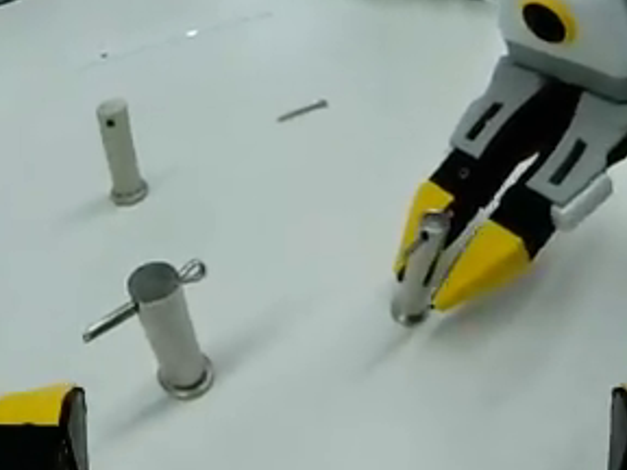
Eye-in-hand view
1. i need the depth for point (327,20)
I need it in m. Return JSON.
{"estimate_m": 0.59}
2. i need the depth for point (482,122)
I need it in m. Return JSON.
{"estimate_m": 0.22}
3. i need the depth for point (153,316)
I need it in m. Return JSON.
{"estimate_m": 0.15}
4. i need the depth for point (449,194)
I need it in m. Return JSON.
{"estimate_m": 0.21}
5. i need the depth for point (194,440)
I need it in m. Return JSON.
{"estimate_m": 0.18}
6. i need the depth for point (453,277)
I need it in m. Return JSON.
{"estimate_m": 0.20}
